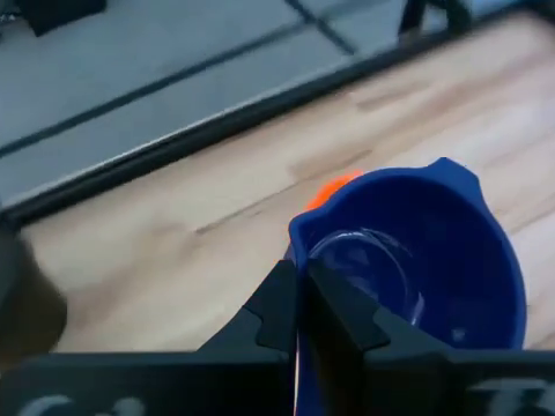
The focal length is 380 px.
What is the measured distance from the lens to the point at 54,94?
1594mm

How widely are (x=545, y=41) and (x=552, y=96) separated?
4.85 inches

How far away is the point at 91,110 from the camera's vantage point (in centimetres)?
151.3

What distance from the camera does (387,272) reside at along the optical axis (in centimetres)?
13.7

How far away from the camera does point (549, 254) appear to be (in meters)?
0.33

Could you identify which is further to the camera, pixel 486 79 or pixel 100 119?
pixel 100 119

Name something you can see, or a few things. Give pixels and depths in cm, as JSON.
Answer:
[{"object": "dark blue cup", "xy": [417, 272], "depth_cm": 13.8}]

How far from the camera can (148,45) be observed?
178.6 centimetres

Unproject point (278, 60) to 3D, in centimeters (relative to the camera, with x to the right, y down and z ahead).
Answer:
(0.1, -65.8, 167.5)

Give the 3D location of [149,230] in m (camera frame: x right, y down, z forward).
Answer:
(-0.125, 0.022, 0.360)

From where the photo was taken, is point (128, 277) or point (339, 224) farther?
point (128, 277)

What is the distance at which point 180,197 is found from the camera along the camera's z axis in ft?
1.26

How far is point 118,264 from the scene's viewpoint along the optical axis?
338 millimetres

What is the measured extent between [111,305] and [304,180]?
217mm

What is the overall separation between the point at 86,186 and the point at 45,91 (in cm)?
155.2

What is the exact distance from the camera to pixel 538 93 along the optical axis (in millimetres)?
455

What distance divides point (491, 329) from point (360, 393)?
3.17 inches

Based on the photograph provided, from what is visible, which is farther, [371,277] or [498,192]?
[498,192]
